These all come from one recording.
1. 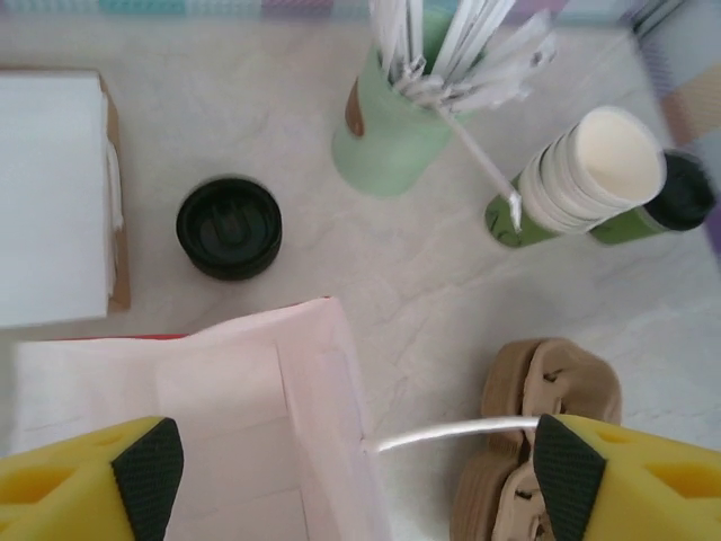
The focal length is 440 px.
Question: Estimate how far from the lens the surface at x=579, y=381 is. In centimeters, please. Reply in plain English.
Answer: The surface at x=579, y=381 has a depth from the camera of 42.2 centimeters.

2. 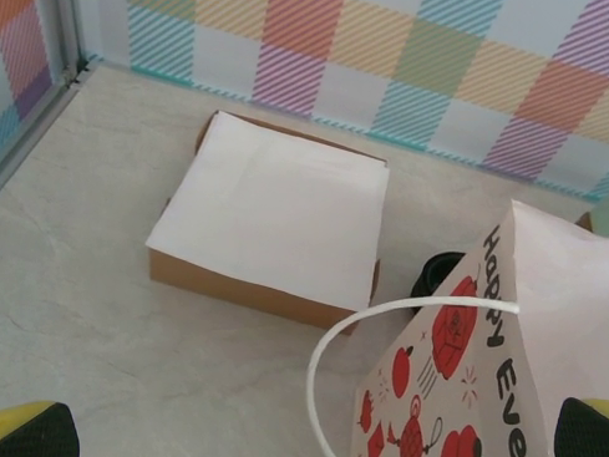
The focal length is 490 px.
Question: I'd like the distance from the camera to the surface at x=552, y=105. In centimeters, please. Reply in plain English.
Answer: The distance between the lens and the surface at x=552, y=105 is 64.1 centimeters.

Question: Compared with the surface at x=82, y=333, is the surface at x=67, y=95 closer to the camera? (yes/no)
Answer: no

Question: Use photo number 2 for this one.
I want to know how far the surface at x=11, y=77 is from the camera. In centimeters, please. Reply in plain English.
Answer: In camera coordinates, the surface at x=11, y=77 has a depth of 58.8 centimeters.

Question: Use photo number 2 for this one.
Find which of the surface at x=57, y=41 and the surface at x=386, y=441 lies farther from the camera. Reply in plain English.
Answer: Of the surface at x=57, y=41 and the surface at x=386, y=441, the more distant from the viewpoint is the surface at x=57, y=41.

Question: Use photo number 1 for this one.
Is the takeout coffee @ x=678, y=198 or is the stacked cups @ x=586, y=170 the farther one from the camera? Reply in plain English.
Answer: Seen from the camera, of the takeout coffee @ x=678, y=198 and the stacked cups @ x=586, y=170 the further one is the takeout coffee.

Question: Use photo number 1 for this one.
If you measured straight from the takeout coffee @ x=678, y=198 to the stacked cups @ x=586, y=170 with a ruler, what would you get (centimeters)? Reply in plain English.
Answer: The 3D distance between the takeout coffee @ x=678, y=198 and the stacked cups @ x=586, y=170 comes to 16.7 centimeters.

